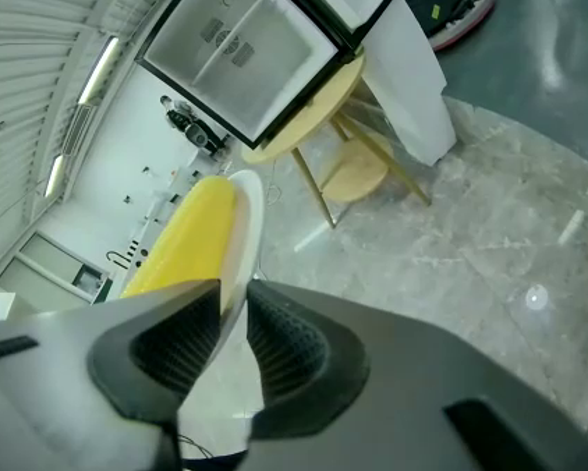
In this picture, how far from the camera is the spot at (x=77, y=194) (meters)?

3.362 meters

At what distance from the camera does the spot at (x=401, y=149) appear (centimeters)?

115.0 centimeters

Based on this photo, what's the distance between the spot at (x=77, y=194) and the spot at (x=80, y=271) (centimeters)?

193.4 centimeters

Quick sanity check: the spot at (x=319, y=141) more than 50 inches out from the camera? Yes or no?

yes

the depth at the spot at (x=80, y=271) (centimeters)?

345.1 centimeters

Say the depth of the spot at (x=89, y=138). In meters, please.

2.581 meters

